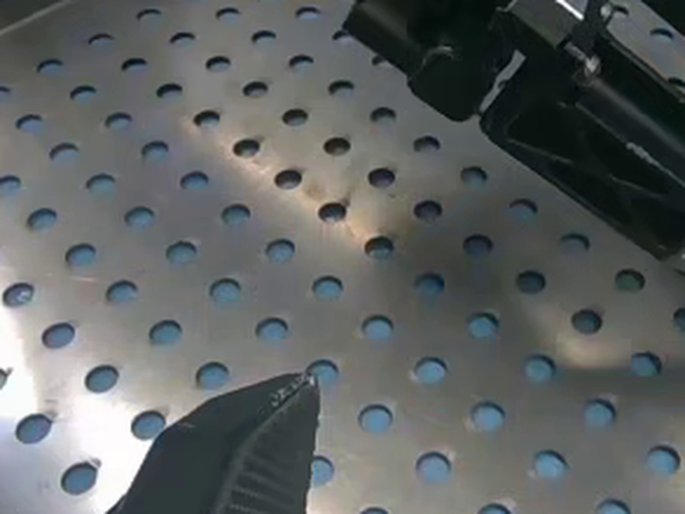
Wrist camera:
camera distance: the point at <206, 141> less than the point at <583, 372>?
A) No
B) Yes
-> A) No
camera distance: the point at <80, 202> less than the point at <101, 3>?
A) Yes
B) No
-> A) Yes
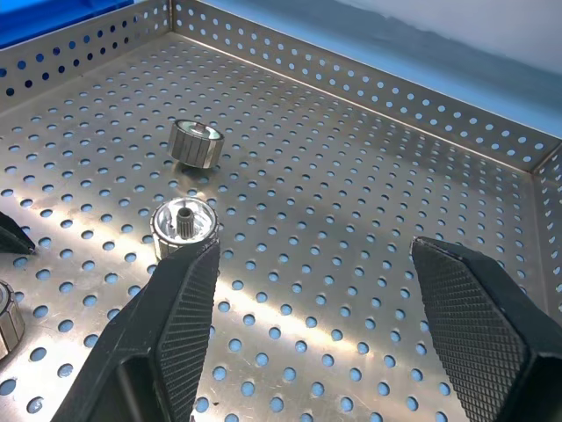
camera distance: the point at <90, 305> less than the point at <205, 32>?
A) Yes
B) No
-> A) Yes
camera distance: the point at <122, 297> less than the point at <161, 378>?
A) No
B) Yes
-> A) No
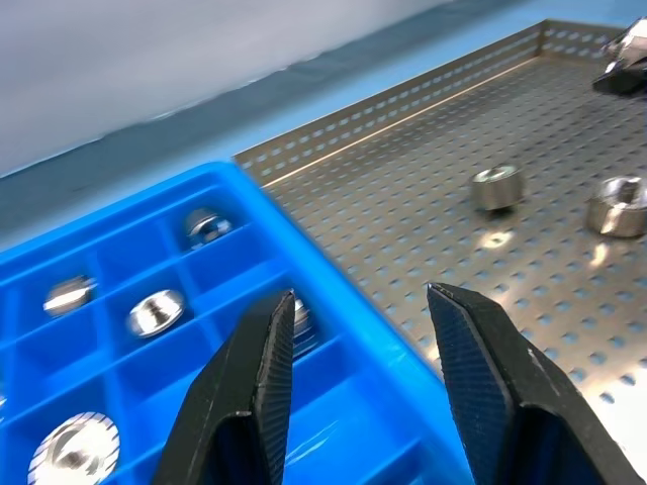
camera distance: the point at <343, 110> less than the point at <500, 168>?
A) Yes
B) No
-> B) No
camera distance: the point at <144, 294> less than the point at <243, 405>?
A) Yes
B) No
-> B) No
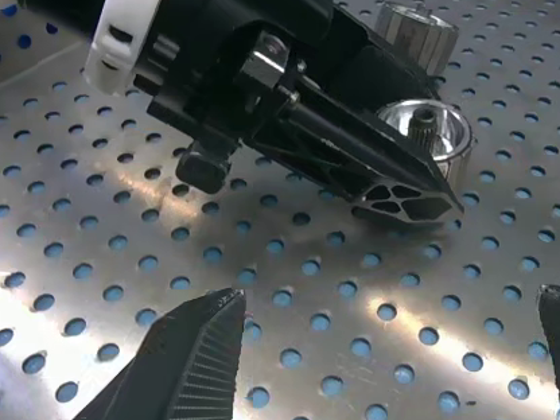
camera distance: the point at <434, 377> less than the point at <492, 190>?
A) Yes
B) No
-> A) Yes
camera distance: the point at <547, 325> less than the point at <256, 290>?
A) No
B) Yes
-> B) Yes
